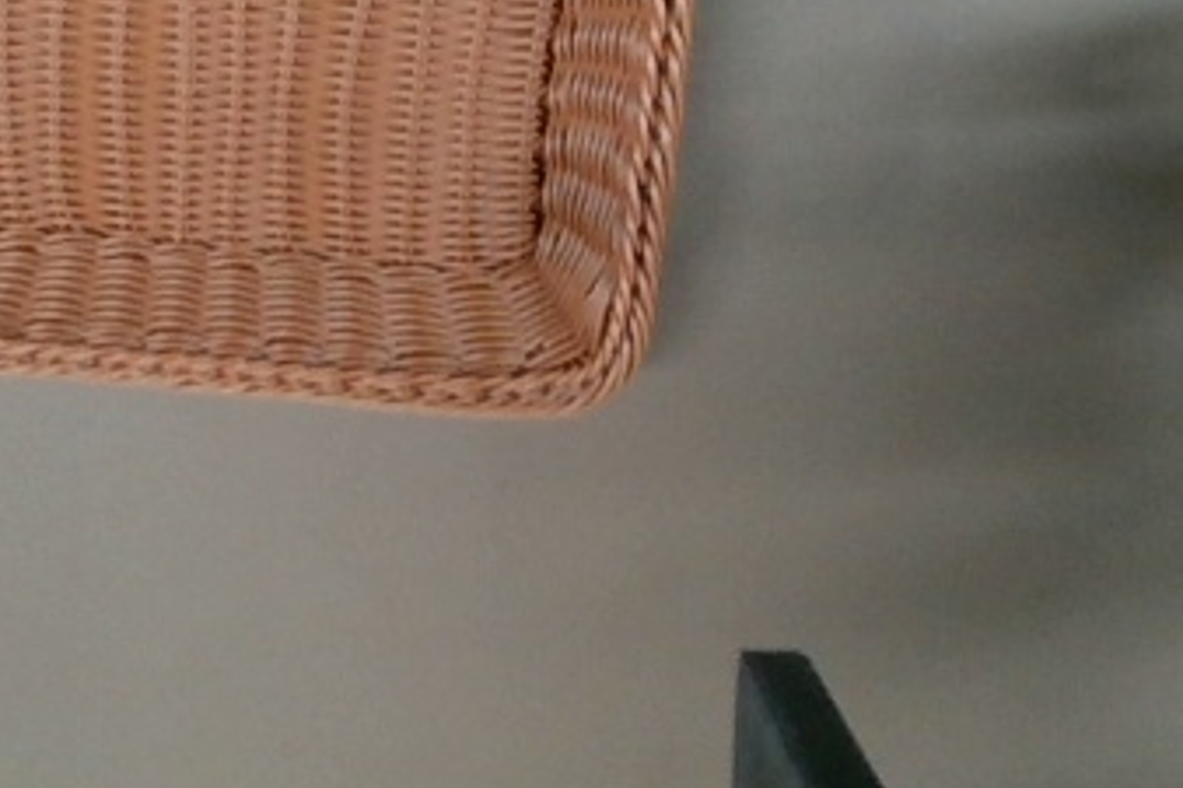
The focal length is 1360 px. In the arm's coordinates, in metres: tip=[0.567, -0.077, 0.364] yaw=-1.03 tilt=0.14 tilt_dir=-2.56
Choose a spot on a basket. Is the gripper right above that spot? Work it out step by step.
Basket: at (169, 5)
Spot straight below the gripper: (389, 157)
Error right in the image: about -0.080 m
Error up in the image: about 0.059 m
Image right, in the arm's axes = (cos(yaw), sin(yaw)) = (cos(-1.03), sin(-1.03)) = (0.515, -0.857)
Image up, in the arm's axes = (-sin(yaw), cos(yaw)) = (0.857, 0.515)
Move = error right * image right + error up * image up = -0.080 * (0.515, -0.857) + 0.059 * (0.857, 0.515) = (0.009, 0.099) m
Target = tip + move = (0.567, -0.077) + (0.009, 0.099) = (0.576, 0.022) m
Length of the move = sqrt(0.009^2 + 0.099^2) = 0.099 m
Lined up (within 0.02 m)? 0.099 >= 0.02, so no
